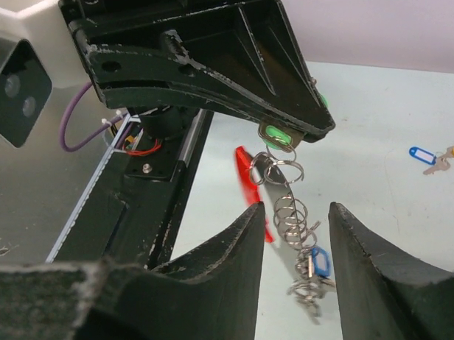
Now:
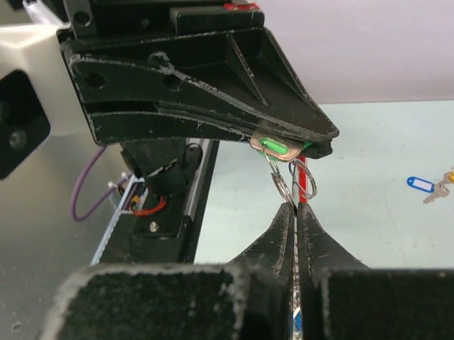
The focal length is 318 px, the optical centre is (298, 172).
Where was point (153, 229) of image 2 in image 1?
[146, 171]
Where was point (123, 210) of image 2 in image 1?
[116, 148]
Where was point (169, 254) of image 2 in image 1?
[161, 197]
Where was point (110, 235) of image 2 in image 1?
[101, 173]
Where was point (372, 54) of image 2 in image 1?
[390, 15]
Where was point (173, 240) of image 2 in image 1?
[166, 184]
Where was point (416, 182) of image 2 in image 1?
[418, 153]
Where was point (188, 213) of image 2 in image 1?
[183, 158]
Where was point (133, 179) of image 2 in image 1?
[128, 119]
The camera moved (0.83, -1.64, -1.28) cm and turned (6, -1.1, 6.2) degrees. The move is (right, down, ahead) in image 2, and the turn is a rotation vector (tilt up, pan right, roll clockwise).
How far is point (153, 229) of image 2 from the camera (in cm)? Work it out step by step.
Match in image 1: (146, 171)
Lens distortion: small
Corrected for the turn = (146, 171) rotated by (-6, 1.1, -6.2) degrees = (155, 220)
Shift in y = 220 − 229 = -9 px, too small to triangulate
Depth ≈ 49.0 cm
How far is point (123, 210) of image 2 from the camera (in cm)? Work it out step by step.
Match in image 1: (116, 148)
Lens distortion: small
Corrected for the turn = (116, 148) rotated by (-6, 1.1, -6.2) degrees = (124, 201)
Shift in y = 201 − 210 = -9 px, too small to triangulate
Depth ≈ 52.9 cm
